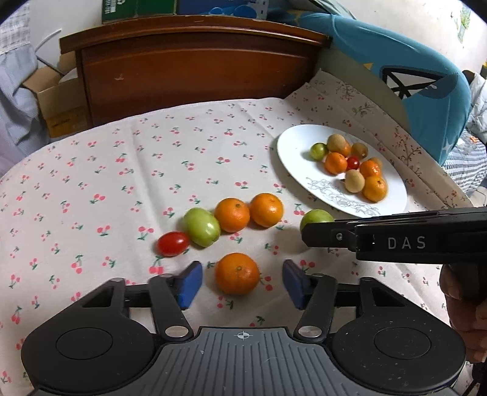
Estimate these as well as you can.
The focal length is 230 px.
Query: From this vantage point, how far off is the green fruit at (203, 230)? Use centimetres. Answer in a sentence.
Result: From the lens, the green fruit at (203, 230) is about 18 cm away.
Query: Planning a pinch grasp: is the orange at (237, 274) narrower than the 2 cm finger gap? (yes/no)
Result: No
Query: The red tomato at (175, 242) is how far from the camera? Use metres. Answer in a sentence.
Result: The red tomato at (175, 242) sits 0.17 m from the camera.
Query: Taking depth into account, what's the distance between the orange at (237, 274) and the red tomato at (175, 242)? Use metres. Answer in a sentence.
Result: The red tomato at (175, 242) lies at a distance from the orange at (237, 274) of about 0.06 m.
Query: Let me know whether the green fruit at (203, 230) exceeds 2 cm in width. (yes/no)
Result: Yes
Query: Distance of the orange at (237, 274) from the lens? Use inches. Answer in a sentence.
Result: Along the camera's viewing axis, the orange at (237, 274) is 6 in out.
